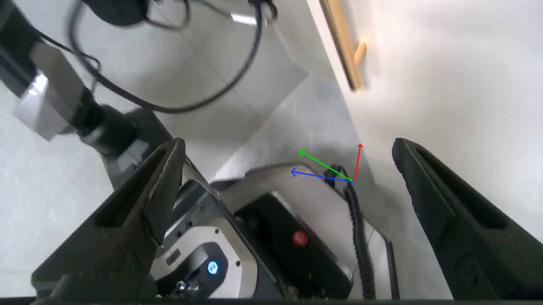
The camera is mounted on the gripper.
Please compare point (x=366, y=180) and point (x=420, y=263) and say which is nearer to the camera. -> Point (x=420, y=263).
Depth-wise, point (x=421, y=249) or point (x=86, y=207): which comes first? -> Point (x=421, y=249).
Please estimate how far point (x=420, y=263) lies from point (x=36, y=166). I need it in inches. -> 36.8 in.
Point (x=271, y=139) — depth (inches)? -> 39.1 in.
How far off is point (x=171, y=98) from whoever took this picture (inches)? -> 28.6 in.
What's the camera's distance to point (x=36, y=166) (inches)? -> 25.3 in.
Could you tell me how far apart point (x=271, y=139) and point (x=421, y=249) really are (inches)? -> 22.1 in.
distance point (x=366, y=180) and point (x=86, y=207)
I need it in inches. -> 31.5 in.
